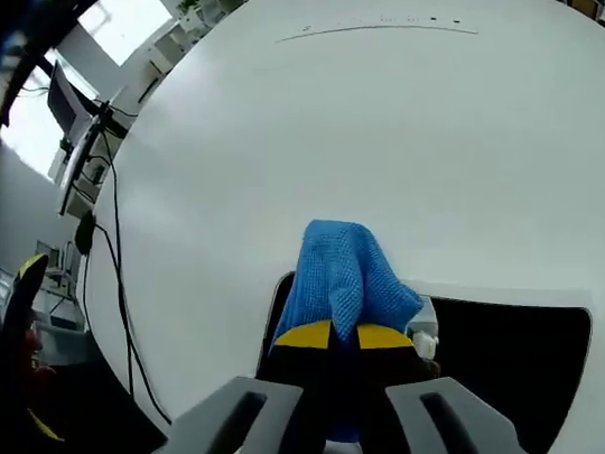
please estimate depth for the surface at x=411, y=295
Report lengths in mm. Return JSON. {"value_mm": 102}
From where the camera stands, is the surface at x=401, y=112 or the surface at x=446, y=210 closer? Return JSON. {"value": "surface at x=446, y=210"}
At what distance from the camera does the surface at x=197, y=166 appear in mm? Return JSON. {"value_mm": 242}
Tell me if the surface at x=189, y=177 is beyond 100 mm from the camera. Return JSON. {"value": true}
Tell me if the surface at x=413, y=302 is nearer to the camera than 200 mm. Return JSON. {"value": true}
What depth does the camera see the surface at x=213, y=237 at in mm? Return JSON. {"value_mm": 197}
